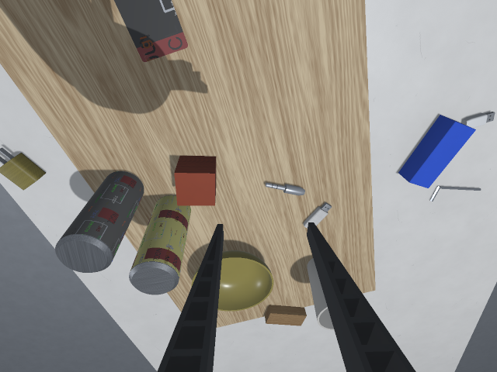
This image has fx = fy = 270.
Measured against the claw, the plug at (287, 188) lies right.
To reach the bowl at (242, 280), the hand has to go left.
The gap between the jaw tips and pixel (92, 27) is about 29 cm.
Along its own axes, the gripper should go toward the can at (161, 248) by 10 cm to the left and 13 cm down.
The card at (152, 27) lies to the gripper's left.
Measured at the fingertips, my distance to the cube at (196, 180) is 21 cm.
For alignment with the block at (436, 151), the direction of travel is right.
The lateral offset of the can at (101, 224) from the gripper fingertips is 16 cm to the left.
